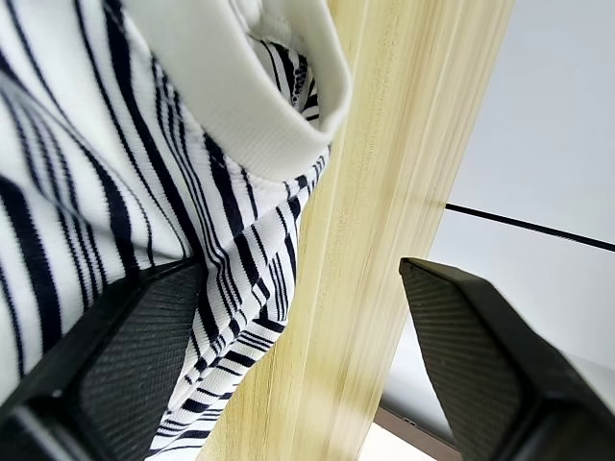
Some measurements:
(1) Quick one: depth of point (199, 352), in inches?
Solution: 3.8
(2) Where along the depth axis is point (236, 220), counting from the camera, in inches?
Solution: 3.7
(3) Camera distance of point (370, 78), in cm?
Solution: 15.7
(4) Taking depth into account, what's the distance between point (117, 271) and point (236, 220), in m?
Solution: 0.036
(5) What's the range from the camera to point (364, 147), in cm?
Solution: 18.2
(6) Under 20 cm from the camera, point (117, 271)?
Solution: Yes.
